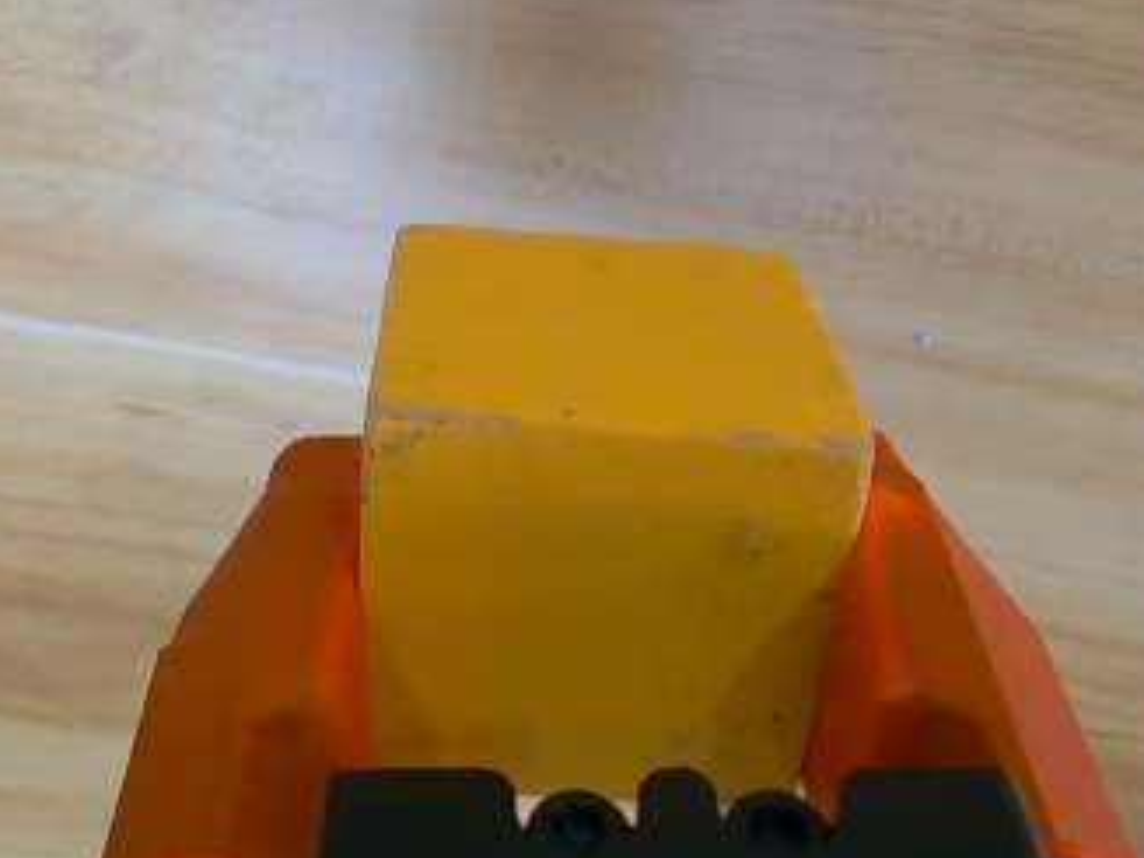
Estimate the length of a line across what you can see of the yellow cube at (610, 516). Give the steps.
Physical size: about 4.1 cm
Opposite edges: (366, 501), (855, 532)
Apparent size = sqrt((855 - 366)^2 + (532 - 501)^2) = 490 px
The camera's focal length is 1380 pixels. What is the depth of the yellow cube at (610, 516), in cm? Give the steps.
Depth = focal length * physical size / apparent size = 1380 * 4.1 / 490 = 11.5 cm
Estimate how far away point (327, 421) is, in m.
0.26
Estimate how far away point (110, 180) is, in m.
0.24
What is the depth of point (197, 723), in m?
0.10
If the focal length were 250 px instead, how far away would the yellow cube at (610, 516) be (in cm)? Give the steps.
Depth = focal length * physical size / apparent size = 250 * 4.1 / 490 = 2.1 cm
